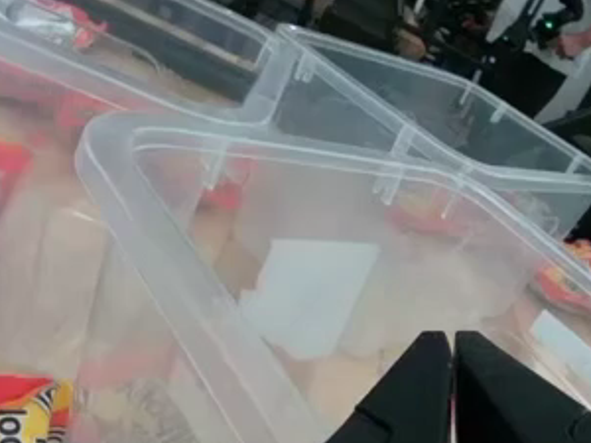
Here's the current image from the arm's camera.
| camera range to point x=489, y=209 | 12.2in |
| spatial distance point x=249, y=42 to point x=523, y=296 | 9.0in |
| point x=310, y=272 depth (from camera) | 11.3in |
| point x=132, y=152 depth | 7.8in |
| point x=219, y=63 distance from viewpoint | 16.4in |
